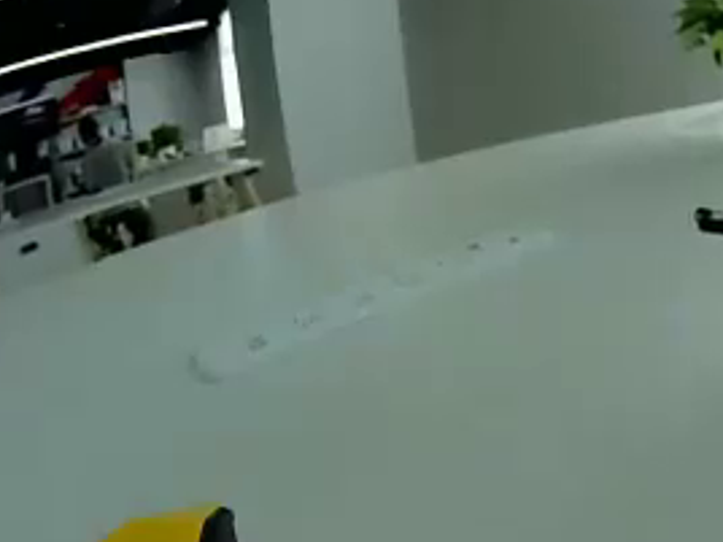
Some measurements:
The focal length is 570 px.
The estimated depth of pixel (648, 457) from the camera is 7.2in.
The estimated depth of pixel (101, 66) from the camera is 210.3in.
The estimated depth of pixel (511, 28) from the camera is 112.8in.
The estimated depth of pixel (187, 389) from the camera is 13.2in.
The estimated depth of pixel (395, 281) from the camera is 17.4in.
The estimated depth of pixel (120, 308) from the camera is 21.5in.
